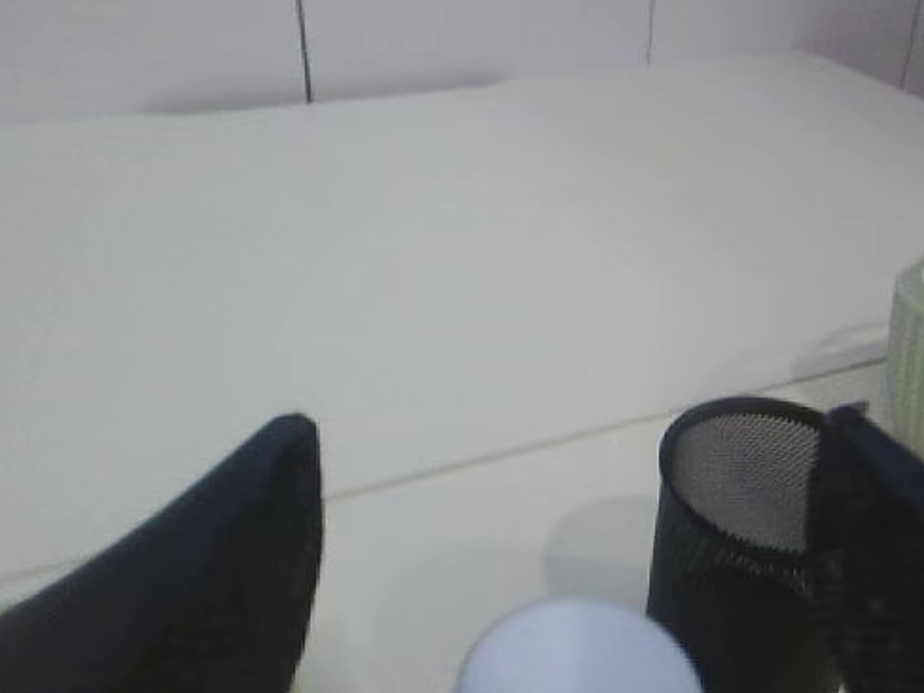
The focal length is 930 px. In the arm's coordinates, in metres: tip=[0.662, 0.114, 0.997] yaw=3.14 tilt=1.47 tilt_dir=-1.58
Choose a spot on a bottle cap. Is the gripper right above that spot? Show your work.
Bottle cap: at (574, 678)
Going straight down, the gripper lands at: (547, 687)
Gap right in the picture ≈ 0.004 m
Gap up in the picture ≈ 0.002 m
Picture right, in the arm's axes = (cos(yaw), sin(yaw)) = (cos(3.14), sin(3.14)) = (-1.000, 0.002)
Picture up, in the arm's axes = (-sin(yaw), cos(yaw)) = (-0.002, -1.000)
Move = gap right · picture right + gap up · picture up = 0.004 · (-1.000, 0.002) + 0.002 · (-0.002, -1.000) = (-0.004, -0.002) m
New position = tip + move = (0.662, 0.114) + (-0.004, -0.002) = (0.658, 0.112) m
Distance to move = √((-0.004)² + (-0.002)²) = 0.004 m
Lined up (within 0.02 m)? 0.004 < 0.02, so yes
